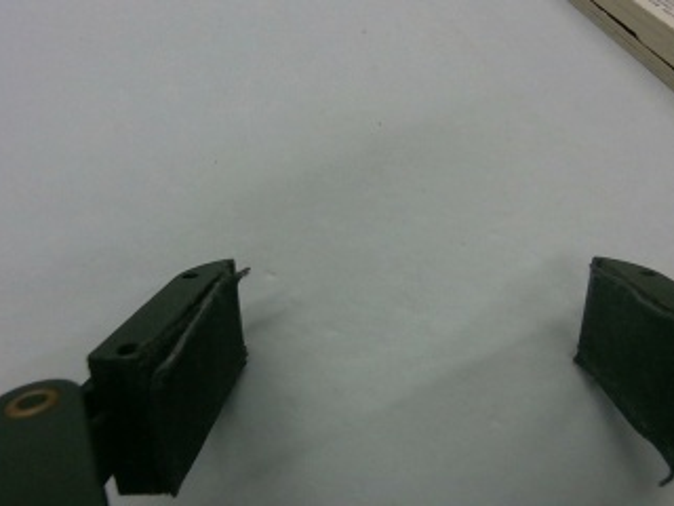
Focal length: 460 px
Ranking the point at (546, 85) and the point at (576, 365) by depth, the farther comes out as the point at (546, 85).
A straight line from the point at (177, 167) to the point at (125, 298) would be 0.039 m long.
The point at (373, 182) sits 0.124 m from the camera.
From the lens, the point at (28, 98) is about 0.146 m away.
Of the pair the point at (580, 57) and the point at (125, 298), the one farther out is the point at (580, 57).
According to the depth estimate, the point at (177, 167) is 0.131 m from the camera.
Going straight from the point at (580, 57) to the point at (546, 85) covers 0.018 m.
